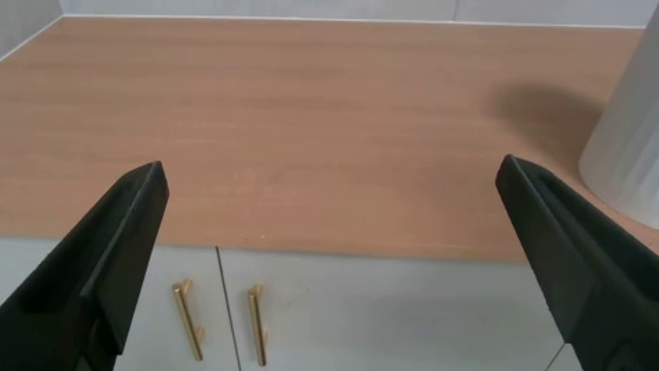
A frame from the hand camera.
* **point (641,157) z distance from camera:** 44 centimeters
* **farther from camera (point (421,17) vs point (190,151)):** Point (421,17)
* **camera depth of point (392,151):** 54 centimeters
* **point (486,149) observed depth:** 55 centimeters
